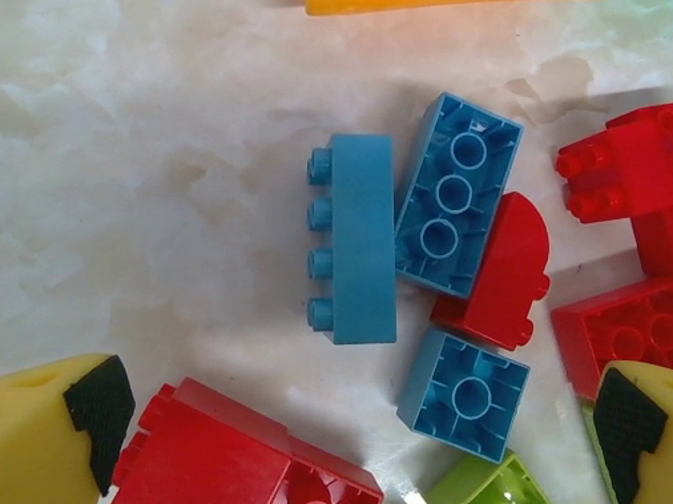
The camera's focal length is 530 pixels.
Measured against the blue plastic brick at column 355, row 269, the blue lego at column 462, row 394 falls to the right in the image.
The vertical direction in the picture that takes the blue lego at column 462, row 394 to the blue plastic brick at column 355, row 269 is up.
